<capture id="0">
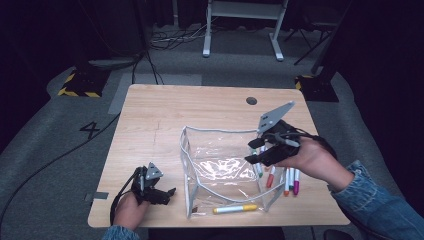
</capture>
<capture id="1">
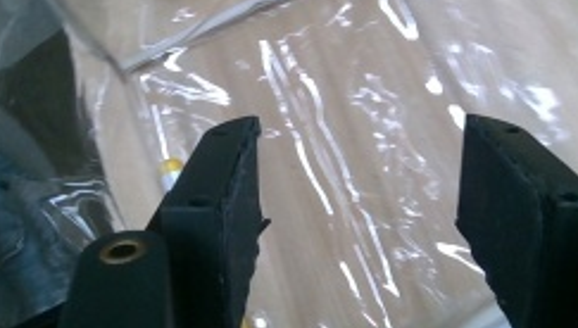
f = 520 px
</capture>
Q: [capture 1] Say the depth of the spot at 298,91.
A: roughly 33.3 cm
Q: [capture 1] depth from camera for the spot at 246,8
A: roughly 34.1 cm
